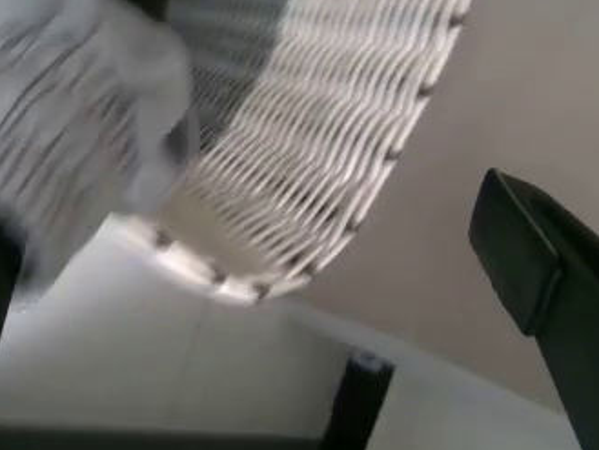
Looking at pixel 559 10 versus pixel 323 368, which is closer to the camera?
pixel 559 10

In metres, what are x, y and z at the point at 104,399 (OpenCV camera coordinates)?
(-0.271, 0.243, 0.791)

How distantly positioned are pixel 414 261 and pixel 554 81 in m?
0.29

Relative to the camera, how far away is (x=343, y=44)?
38.0 cm

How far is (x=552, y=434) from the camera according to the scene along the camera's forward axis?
742mm

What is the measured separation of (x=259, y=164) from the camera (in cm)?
39.4

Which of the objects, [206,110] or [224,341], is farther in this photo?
[224,341]

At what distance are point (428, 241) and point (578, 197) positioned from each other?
18.5 cm

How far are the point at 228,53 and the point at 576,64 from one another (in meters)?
0.52

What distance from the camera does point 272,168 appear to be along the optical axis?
15.28 inches

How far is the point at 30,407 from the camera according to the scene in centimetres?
70.9

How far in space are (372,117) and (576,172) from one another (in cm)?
49.1

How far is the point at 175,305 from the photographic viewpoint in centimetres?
84.2

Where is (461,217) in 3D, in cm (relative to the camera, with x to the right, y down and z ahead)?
(20.9, -1.1, 81.7)

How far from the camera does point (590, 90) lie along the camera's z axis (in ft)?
2.49

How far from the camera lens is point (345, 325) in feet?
2.93

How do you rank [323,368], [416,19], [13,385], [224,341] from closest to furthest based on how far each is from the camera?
[416,19] < [13,385] < [224,341] < [323,368]

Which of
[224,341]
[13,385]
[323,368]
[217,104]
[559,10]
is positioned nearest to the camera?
[217,104]

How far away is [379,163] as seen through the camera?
34.5cm

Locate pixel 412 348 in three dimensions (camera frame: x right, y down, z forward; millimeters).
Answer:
(149, 168, 837)

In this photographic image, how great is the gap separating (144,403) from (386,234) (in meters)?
0.43

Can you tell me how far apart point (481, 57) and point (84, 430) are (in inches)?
29.18

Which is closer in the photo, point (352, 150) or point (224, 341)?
point (352, 150)
